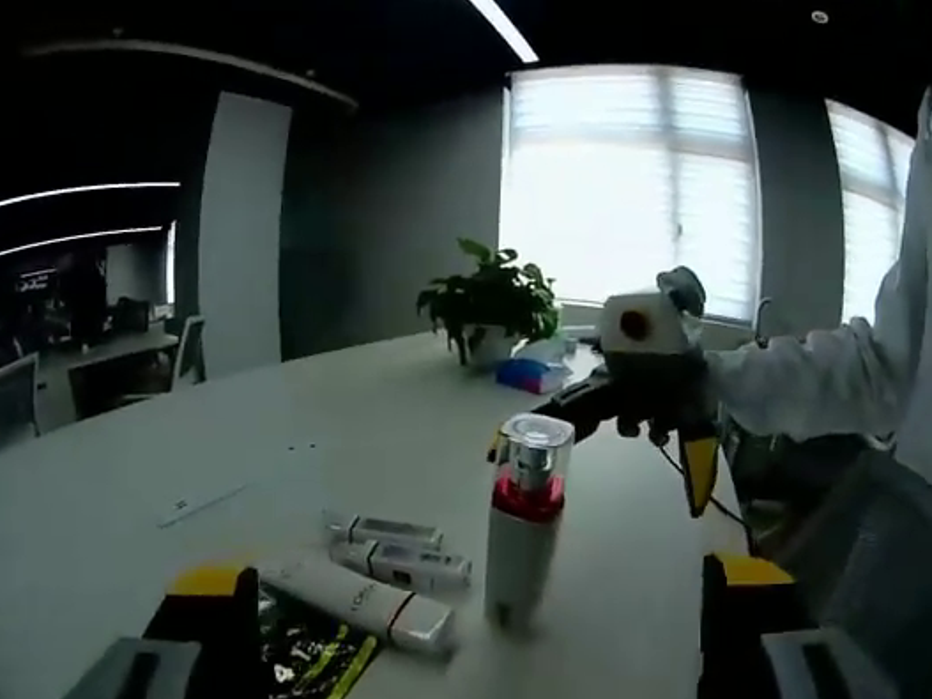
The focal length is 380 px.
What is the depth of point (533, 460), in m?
0.20
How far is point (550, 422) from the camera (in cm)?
21.3
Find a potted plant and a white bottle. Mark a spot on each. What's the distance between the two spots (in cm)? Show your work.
Potted plant: at (490, 301), depth ≈ 97.6 cm
White bottle: at (524, 531), depth ≈ 20.1 cm
Difference across the image ≈ 32.0 cm
Depth difference = 97.6 - 20.1 = 77.5 cm
Distance = √(difference across the image² + depth difference²) = √(32.0² + 77.5²) = 83.8 cm
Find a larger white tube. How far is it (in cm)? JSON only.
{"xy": [363, 602], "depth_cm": 23.2}
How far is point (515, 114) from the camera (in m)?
2.20
